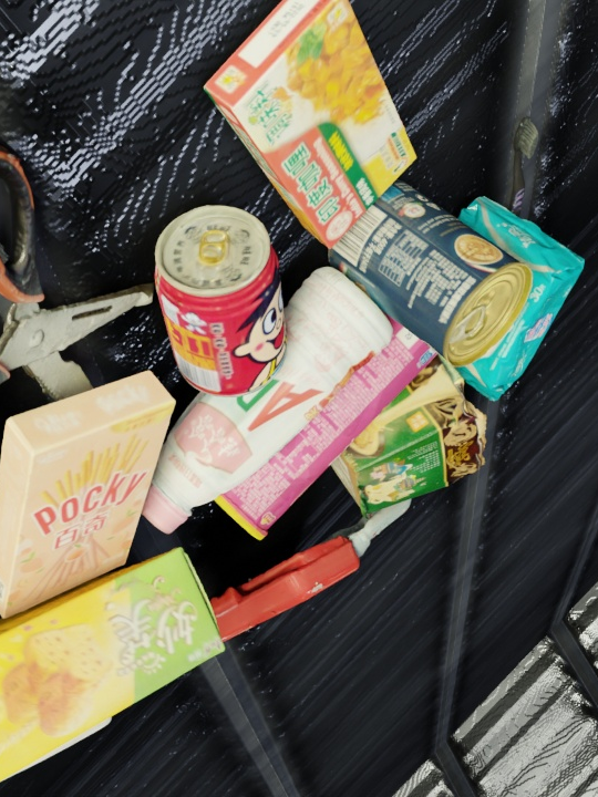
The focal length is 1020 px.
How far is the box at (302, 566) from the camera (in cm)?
85.6
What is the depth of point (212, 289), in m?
0.524
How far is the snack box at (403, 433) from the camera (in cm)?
78.7
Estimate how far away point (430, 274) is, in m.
0.608
